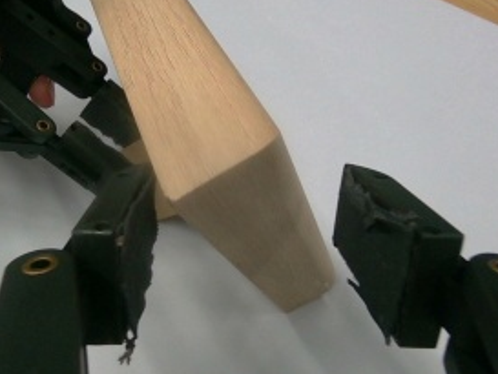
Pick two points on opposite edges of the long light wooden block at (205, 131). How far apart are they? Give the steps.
Real size: about 2.9 cm
Endpoints: (150, 154), (263, 107)
Size in the image = sqrt((263 - 150)^2 + (154 - 107)^2) = 122 px
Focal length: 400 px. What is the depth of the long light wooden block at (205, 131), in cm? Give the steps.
Distance = focal length * real size / size in the image = 400 * 2.9 / 122 = 9.5 cm
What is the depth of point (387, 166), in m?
0.237
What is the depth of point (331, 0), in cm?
36.5
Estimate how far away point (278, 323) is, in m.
0.180
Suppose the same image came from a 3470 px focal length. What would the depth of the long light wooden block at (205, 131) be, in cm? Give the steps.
Distance = focal length * real size / size in the image = 3470 * 2.9 / 122 = 82.5 cm
